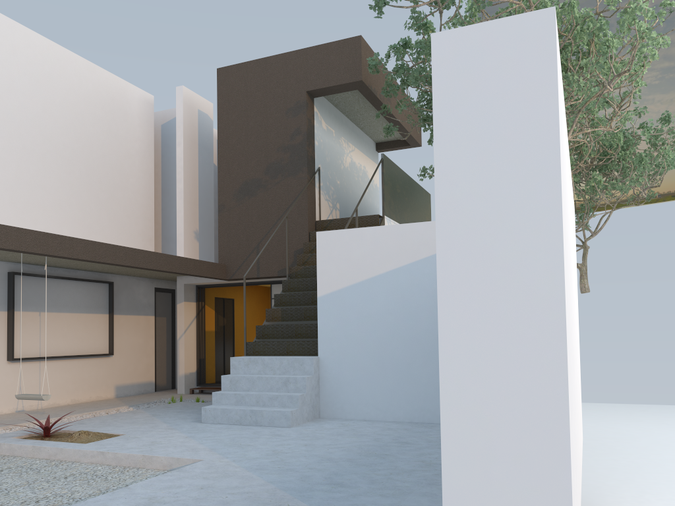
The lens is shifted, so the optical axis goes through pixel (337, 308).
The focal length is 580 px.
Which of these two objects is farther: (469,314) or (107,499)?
(107,499)

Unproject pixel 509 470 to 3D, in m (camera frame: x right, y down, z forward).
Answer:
(0.66, 0.63, 2.24)

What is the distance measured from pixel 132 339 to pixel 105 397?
3.92 feet

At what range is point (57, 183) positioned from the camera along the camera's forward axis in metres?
9.27

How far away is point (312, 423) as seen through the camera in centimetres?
656

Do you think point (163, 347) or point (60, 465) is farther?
point (163, 347)

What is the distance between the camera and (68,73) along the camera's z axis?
376 inches

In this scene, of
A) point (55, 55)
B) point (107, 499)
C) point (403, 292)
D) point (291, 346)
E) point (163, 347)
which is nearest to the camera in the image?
point (107, 499)

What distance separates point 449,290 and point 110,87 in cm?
1000

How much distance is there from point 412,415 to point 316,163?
513 cm

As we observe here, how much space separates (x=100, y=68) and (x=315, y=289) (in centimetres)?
580

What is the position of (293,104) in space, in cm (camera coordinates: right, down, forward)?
(-74, -339, 969)

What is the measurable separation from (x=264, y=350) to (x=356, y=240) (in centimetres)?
190

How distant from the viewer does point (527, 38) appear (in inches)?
89.2

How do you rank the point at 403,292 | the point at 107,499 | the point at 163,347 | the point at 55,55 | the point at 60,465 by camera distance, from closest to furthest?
the point at 107,499, the point at 60,465, the point at 403,292, the point at 55,55, the point at 163,347

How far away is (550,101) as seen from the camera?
2225mm

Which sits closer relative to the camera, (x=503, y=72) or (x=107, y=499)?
(x=503, y=72)

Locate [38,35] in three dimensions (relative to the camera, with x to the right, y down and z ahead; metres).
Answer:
(-4.64, -4.24, 9.04)

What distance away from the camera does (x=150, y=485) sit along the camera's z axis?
3.92 m

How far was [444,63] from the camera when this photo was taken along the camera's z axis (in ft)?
7.85

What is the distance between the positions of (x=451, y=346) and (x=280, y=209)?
25.3 ft

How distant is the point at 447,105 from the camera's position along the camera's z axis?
7.81 feet

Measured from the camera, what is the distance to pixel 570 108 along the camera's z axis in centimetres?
1140
